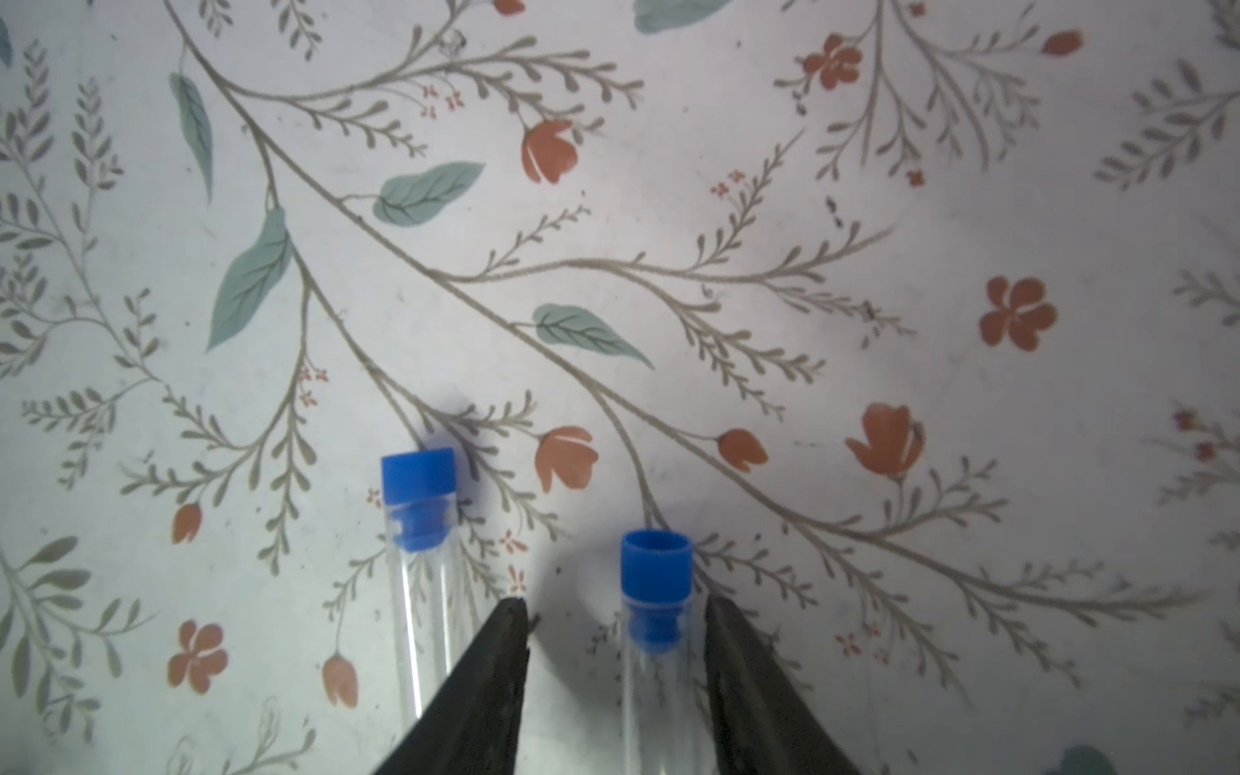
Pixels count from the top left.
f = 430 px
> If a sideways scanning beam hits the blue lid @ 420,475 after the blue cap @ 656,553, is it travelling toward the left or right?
left
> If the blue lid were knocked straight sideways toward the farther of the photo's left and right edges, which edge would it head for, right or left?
right
